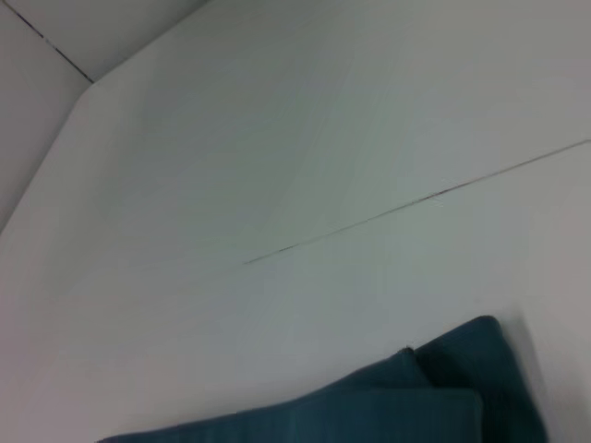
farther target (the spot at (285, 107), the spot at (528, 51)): The spot at (285, 107)
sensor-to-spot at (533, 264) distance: 26.5 centimeters
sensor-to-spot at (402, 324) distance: 29.2 centimeters
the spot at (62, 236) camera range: 68.6 centimeters
